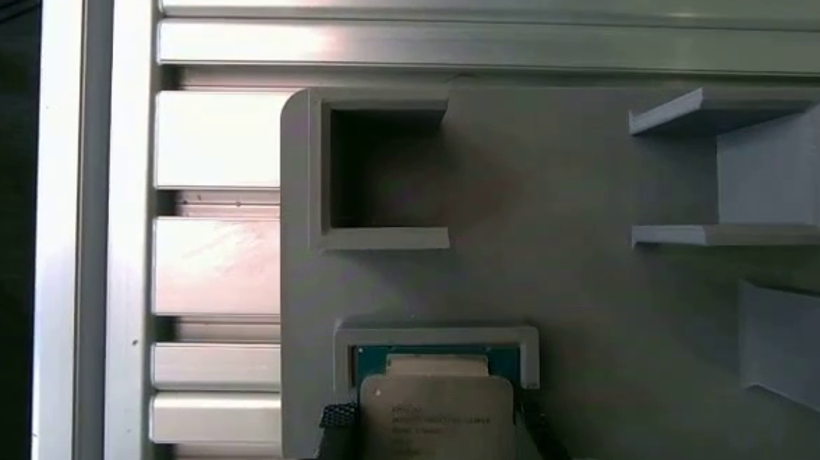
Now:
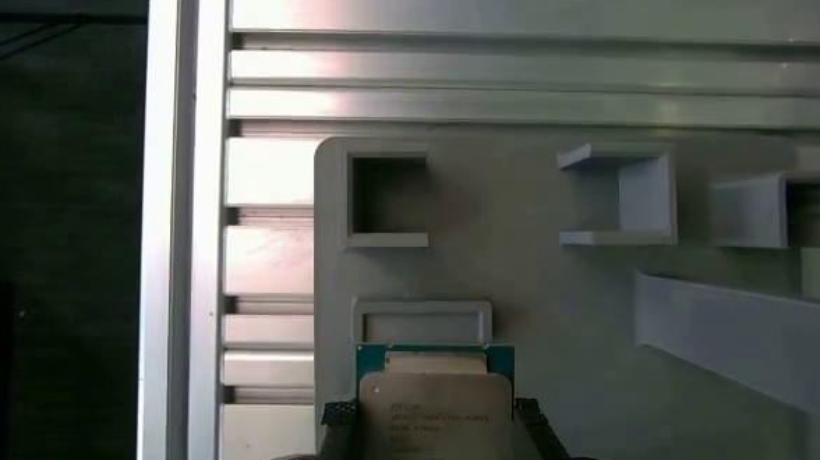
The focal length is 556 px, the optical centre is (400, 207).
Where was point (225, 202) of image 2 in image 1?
[155, 183]
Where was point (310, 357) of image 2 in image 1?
[275, 403]
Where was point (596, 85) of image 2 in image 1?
[681, 19]
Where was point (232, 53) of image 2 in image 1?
out of view
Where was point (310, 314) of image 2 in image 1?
[276, 342]
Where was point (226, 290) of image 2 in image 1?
[156, 308]
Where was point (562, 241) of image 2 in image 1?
[636, 240]
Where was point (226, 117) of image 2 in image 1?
[157, 62]
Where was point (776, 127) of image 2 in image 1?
out of view
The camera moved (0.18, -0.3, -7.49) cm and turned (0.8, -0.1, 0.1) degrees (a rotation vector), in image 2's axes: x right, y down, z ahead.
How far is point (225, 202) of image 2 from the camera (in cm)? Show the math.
Match in image 1: (155, 183)
Lens distortion: small
With the camera's turn undone = (155, 183) rotated by (-0.8, 0.1, -0.1) degrees = (156, 191)
Shift in x = 156 - 225 = -69 px
Pixels from centre = 156 - 400 = -244 px
Depth = (focal length * move right - pixels from centre * move ahead) / shift = (556 * 0.18 - (-244) * (-7.49)) / (-69) = (100.08 - 1827.56) / (-69) = -1727.48 / (-69) = 25.0 cm
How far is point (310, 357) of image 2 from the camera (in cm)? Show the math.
Match in image 1: (275, 403)
Lens distortion: small
With the camera's turn undone = (275, 403) rotated by (-0.8, 0.1, -0.1) degrees = (276, 412)
Shift in y = 412 - 357 = 55 px
Pixels from centre = 412 - 207 = 205 px
Depth = (focal length * move down - pixels from centre * move ahead) / shift = (556 * (-0.3) - 205 * (-7.49)) / 55 = (-166.8 - (-1535.45)) / 55 = 1368.65 / 55 = 24.9 cm
